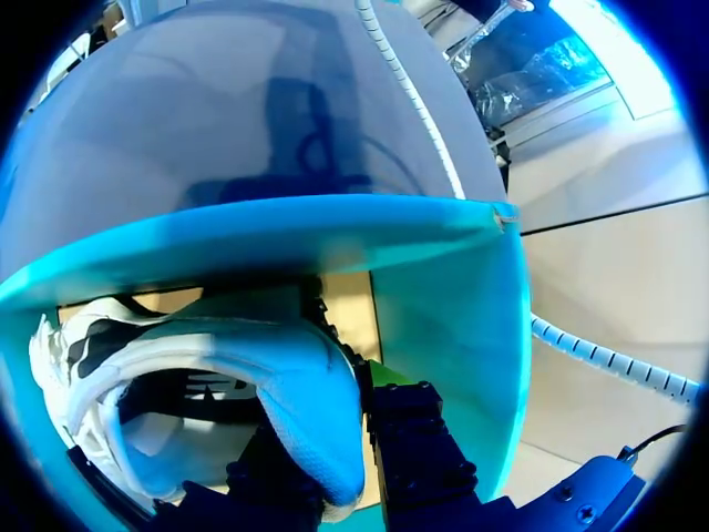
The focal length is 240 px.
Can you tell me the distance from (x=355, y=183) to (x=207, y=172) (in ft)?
0.442

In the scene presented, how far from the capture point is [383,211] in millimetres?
53

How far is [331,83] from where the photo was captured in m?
0.205

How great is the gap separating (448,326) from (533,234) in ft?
4.351

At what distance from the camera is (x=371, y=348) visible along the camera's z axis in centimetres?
19.1

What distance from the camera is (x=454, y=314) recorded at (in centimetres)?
10.1

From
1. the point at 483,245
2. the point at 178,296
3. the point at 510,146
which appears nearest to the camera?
the point at 483,245

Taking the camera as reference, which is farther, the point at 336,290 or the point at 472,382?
the point at 336,290

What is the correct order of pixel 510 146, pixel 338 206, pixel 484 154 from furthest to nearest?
pixel 510 146
pixel 484 154
pixel 338 206

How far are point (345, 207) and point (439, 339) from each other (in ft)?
0.310

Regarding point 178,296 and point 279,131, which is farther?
point 279,131

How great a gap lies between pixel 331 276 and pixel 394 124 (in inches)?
7.24

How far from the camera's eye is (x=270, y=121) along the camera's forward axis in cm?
18.2

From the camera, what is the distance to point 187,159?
157mm

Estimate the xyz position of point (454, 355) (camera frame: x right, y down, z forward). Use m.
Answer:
(0.050, 0.041, 0.103)

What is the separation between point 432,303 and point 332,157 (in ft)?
0.517

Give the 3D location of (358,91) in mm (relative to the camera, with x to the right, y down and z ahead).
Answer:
(6, -209, 214)

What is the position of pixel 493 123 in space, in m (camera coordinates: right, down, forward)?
(1.082, -1.135, 1.294)

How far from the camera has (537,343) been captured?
1.182 meters

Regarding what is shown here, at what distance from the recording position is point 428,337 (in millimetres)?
124

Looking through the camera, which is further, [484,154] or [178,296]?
[484,154]

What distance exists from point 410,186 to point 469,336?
17.2cm

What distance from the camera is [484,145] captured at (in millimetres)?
271
